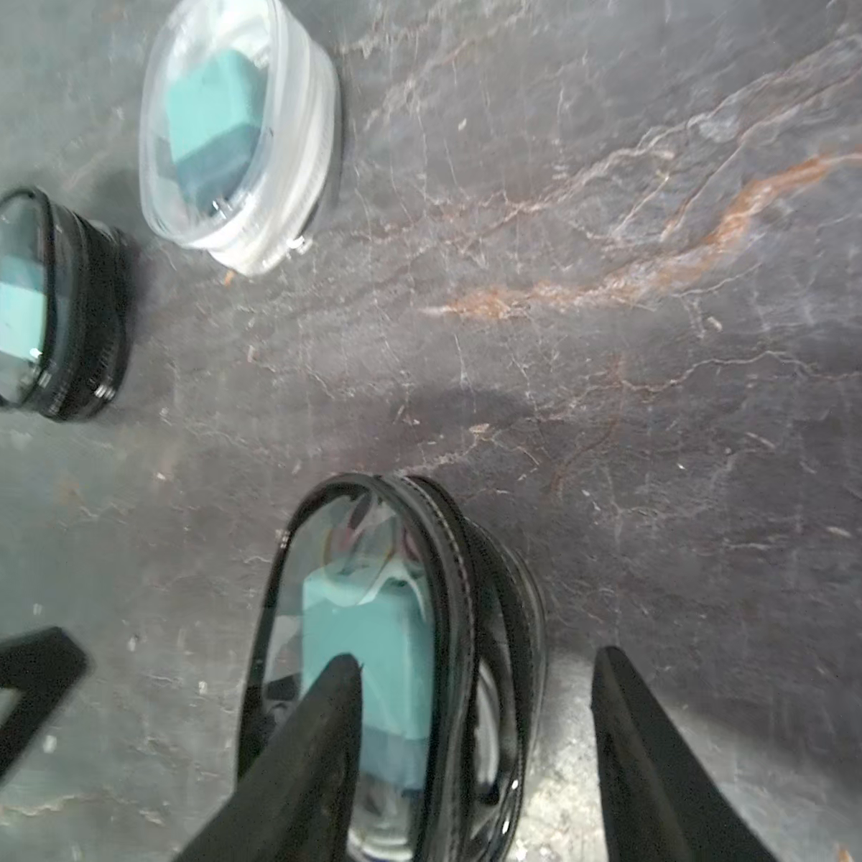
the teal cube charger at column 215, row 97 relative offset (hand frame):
10.0 cm left, 10.8 cm up and 15.5 cm forward.
